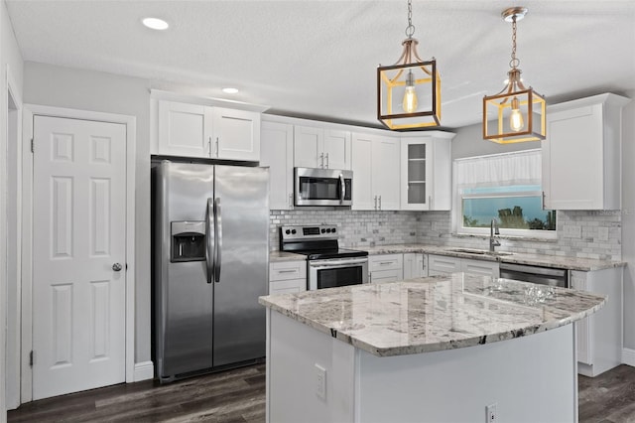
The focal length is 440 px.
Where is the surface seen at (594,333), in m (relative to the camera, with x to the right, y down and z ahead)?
(2.31, 1.01, 3.62)

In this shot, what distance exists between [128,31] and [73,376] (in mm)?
2532

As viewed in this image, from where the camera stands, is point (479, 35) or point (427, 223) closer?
point (479, 35)

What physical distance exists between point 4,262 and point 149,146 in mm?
1514

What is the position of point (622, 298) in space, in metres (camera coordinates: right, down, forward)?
(2.73, 0.78, 3.90)

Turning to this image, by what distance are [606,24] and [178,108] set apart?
3141 millimetres

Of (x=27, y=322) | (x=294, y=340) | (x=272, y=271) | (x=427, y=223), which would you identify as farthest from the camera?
(x=427, y=223)

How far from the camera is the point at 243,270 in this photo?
12.4 ft

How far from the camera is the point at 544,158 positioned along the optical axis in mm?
4172

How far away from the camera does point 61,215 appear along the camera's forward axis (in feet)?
10.6

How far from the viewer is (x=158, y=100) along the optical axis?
366cm

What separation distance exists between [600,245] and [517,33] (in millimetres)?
2417

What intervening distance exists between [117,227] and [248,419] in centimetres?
177

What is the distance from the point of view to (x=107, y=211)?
3.41 metres

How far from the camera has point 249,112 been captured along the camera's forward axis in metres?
4.11

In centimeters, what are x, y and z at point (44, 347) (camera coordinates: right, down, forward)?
(-200, 99, 318)

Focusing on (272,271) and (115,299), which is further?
(272,271)

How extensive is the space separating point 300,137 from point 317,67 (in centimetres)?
146

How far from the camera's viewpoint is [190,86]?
3842mm

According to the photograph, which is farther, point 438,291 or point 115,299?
point 115,299

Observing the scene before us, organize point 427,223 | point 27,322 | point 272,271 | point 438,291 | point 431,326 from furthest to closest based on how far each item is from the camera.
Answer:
point 427,223, point 272,271, point 27,322, point 438,291, point 431,326

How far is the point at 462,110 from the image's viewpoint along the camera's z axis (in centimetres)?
466

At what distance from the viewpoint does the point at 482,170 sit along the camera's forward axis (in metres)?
5.29
